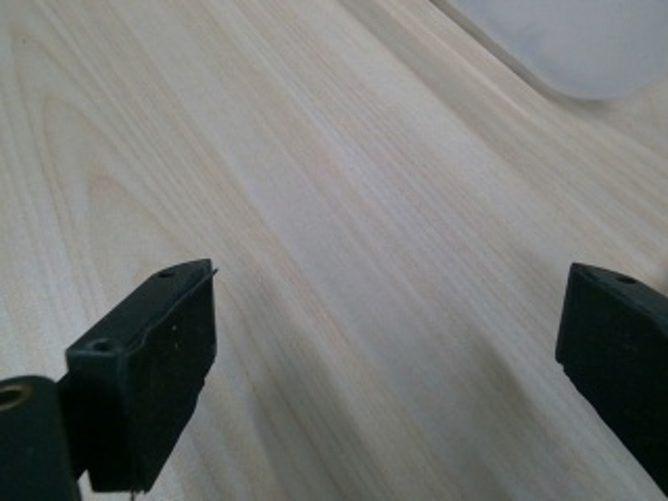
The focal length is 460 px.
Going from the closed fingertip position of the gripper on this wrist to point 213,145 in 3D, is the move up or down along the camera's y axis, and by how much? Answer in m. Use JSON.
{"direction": "up", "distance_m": 0.042}

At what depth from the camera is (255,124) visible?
15.5 centimetres

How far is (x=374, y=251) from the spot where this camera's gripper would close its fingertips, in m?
0.022

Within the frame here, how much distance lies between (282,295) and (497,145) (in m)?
0.086

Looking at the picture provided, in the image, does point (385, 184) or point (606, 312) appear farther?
point (385, 184)

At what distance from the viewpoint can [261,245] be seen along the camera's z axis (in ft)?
0.442

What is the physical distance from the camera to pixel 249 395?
0.380 feet

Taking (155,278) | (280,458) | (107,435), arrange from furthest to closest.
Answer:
(280,458) → (155,278) → (107,435)

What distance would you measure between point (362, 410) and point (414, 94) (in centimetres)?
10.8

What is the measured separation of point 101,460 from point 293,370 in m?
0.058

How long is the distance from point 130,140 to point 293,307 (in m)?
0.082

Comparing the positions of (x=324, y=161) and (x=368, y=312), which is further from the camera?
(x=324, y=161)

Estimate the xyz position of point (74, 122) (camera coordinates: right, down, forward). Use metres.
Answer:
(-0.090, -0.044, 0.158)

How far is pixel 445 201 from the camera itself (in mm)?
140

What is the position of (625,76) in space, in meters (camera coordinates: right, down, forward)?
(0.090, -0.054, 0.138)

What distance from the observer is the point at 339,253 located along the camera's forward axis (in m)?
0.133

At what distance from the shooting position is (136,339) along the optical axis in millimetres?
65

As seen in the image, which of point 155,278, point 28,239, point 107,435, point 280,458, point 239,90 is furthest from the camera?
point 239,90

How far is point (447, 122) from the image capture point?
0.154 metres

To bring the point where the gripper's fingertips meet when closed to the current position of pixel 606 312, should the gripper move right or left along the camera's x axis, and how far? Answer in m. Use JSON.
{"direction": "right", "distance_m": 0.037}

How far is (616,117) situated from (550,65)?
31 millimetres

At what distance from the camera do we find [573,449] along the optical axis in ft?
0.356

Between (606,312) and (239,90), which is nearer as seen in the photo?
(606,312)

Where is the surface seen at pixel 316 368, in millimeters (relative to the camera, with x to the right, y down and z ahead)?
(-5, 31, 118)

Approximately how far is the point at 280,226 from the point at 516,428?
0.084 metres

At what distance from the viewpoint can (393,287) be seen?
0.128m

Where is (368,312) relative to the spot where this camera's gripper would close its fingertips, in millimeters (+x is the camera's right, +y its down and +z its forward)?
(-1, 10, 13)
